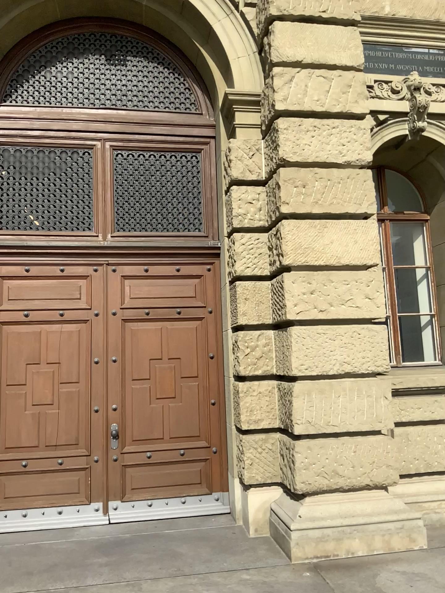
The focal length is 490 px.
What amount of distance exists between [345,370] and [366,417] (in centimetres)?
45

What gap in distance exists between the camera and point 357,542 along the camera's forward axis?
416 centimetres

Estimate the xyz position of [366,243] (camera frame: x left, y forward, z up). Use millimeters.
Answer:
(-1358, 4621, 440)

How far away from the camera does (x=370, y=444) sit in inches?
175

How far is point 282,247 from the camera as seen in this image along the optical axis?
4.73 meters

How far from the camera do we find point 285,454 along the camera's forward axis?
15.6 feet

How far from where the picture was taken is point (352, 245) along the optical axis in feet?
15.2

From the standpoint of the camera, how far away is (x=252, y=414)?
4957 mm

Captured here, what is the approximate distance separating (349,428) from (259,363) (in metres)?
1.06

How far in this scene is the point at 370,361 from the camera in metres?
4.52

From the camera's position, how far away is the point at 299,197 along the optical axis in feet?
16.0

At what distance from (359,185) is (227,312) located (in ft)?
5.83

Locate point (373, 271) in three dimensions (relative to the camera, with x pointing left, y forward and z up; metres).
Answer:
(-1.42, 4.60, 0.18)

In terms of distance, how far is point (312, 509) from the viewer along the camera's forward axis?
4.18 meters

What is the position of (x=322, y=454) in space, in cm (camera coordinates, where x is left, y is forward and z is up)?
(-89, 434, -144)
